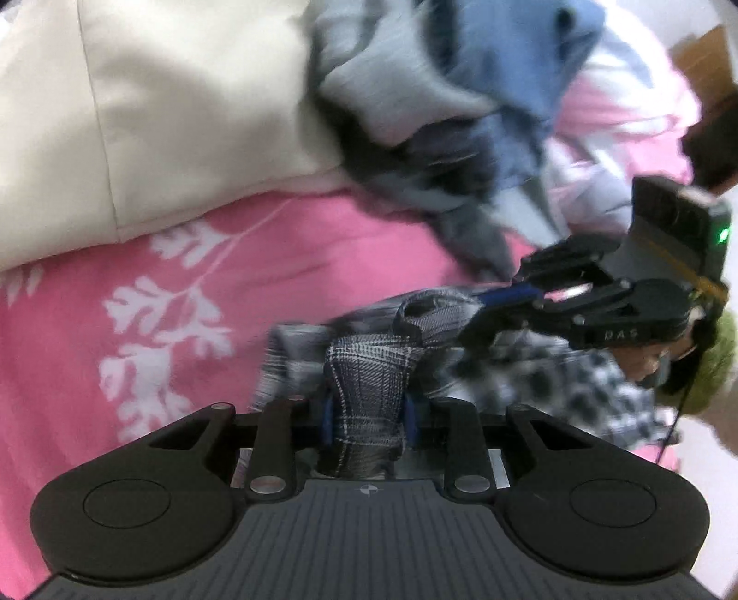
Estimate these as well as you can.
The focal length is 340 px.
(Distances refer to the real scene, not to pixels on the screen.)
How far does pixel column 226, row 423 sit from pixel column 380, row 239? Roughly 20.7 cm.
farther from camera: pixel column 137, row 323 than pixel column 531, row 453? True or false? true
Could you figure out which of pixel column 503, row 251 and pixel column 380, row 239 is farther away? Pixel column 503, row 251 is deeper.
